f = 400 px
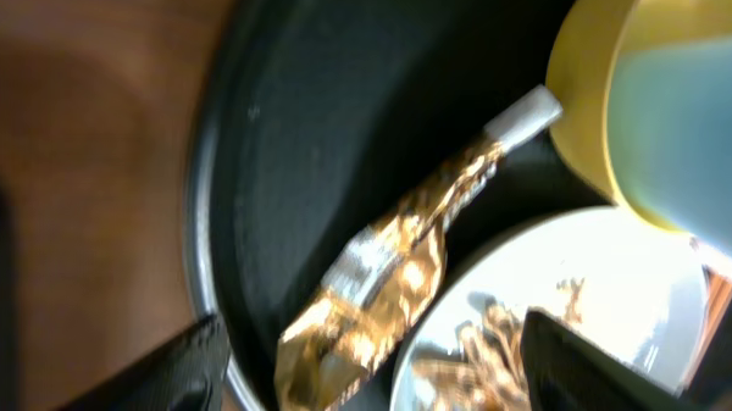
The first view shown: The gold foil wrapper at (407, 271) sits 0.149 m from the camera.
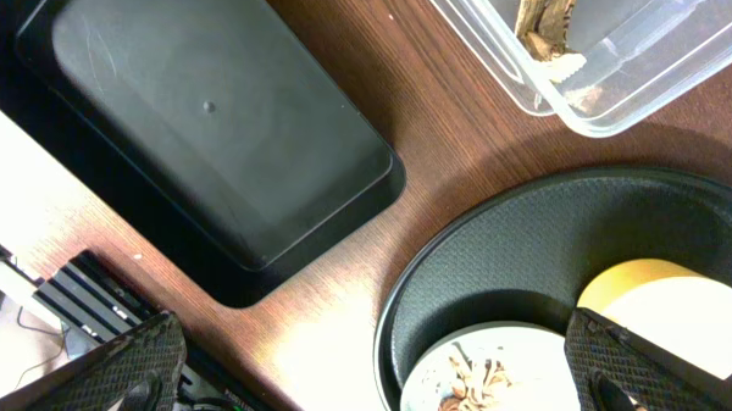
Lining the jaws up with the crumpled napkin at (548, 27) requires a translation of 0.105 m to the right and 0.057 m up.
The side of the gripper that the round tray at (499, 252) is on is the right.
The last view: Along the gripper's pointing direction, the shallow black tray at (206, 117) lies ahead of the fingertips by 0.224 m.
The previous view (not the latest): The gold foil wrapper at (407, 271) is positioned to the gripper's right.
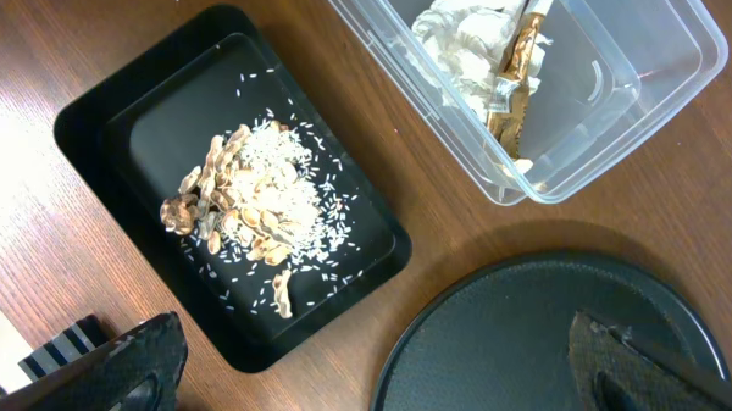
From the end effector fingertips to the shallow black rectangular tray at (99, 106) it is 0.359 m.
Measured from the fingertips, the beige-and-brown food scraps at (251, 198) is 0.291 m away.
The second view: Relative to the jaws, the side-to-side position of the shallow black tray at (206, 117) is 0.130 m to the left.
